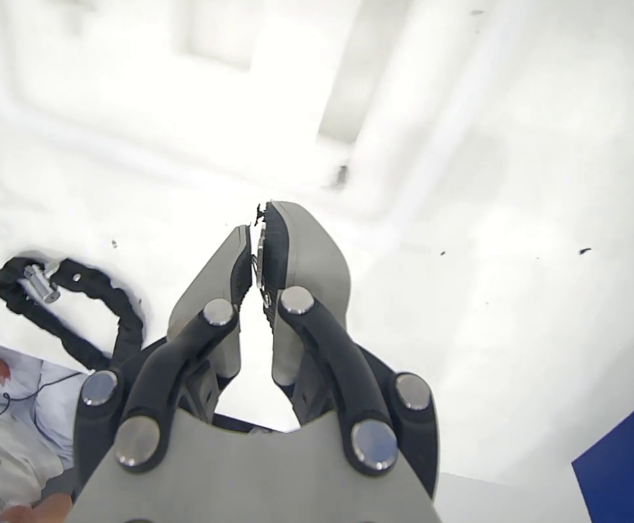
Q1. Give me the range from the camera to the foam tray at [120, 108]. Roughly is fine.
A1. 18 cm

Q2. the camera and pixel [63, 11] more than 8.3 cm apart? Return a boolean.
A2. True

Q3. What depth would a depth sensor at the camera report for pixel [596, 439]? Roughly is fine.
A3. 37 cm

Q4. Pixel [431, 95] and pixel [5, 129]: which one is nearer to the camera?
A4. Pixel [431, 95]

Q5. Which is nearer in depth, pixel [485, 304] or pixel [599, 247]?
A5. Pixel [599, 247]

